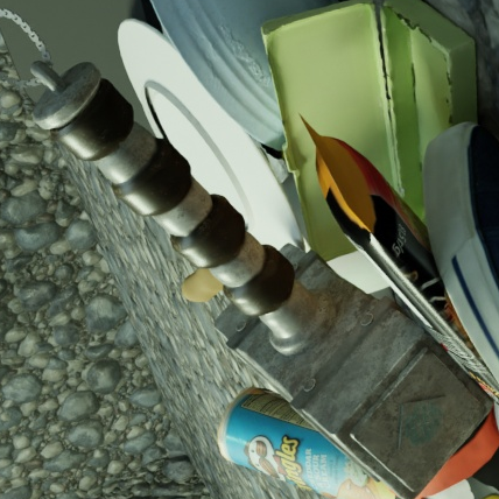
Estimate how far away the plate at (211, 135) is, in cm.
73.9
